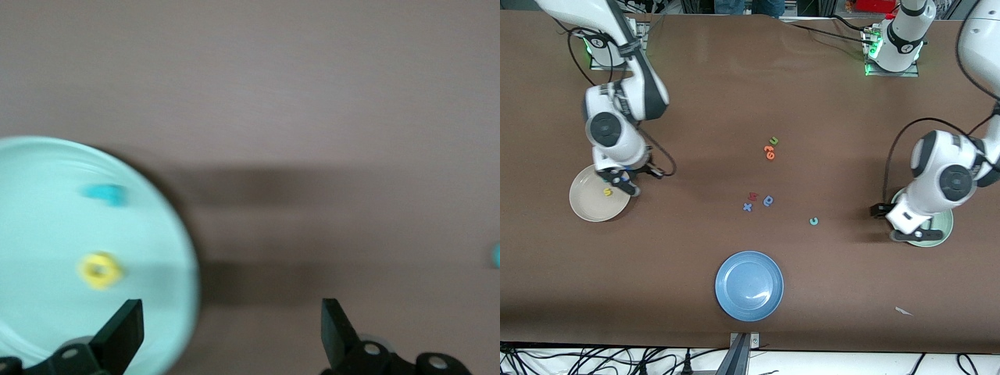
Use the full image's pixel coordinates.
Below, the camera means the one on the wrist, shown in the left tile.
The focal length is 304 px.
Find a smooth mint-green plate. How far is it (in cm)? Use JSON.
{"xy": [48, 235], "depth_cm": 22.4}
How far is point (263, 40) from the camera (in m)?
0.21
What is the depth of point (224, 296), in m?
0.23
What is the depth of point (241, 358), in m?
0.24
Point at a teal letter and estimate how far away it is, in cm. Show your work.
Pixel: (105, 193)
Edge pixels: (82, 191), (127, 196)
Span in pixels = √((127 − 82)² + (196 − 191)²) = 45 px
True span ≈ 3.4 cm
Depth = focal length × true span ÷ span in pixels = 304 × 3.4 ÷ 45 = 23.0 cm
